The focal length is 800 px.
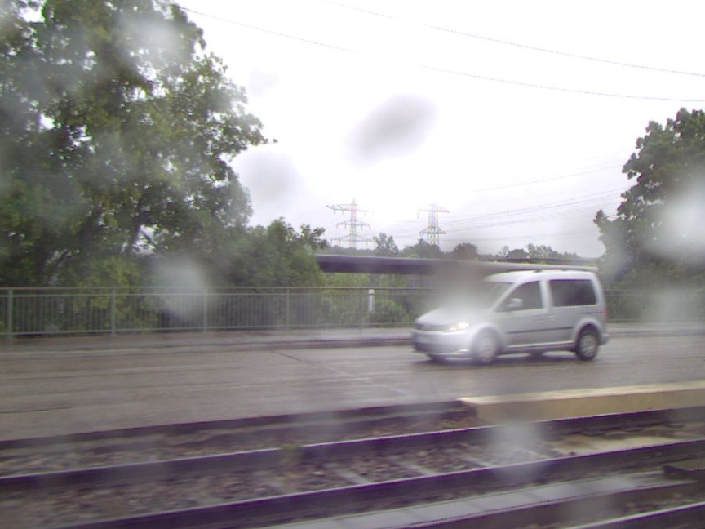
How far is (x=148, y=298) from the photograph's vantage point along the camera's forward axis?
79.6 ft

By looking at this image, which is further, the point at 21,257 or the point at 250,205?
the point at 250,205

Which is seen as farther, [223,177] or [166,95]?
[223,177]

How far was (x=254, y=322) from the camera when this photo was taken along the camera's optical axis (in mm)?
24791

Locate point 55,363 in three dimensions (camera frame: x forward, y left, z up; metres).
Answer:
(14.27, 5.20, -1.67)

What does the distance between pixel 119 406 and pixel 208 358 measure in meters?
5.68

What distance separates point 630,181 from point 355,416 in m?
41.8

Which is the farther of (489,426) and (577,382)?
(577,382)

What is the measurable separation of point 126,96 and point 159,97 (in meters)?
1.42

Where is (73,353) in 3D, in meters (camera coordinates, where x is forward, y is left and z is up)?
(16.38, 5.62, -1.73)

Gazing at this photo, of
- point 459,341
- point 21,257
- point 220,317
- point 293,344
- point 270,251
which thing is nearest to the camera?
point 459,341

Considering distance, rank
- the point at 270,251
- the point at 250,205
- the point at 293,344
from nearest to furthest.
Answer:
the point at 293,344, the point at 270,251, the point at 250,205

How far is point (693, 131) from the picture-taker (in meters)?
42.3

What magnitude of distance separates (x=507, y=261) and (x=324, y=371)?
1506 inches

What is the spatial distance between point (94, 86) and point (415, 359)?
15.6 m

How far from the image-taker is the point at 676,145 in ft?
138

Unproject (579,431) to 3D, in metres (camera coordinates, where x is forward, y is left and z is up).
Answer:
(8.68, -2.48, -1.75)

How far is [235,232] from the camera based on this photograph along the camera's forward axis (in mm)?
24732

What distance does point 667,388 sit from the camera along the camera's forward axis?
10692mm

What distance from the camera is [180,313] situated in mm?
25802

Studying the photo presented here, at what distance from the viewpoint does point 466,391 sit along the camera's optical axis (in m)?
9.42

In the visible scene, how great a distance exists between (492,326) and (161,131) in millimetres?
16354

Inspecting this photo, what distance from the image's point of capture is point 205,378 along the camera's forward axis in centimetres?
1205
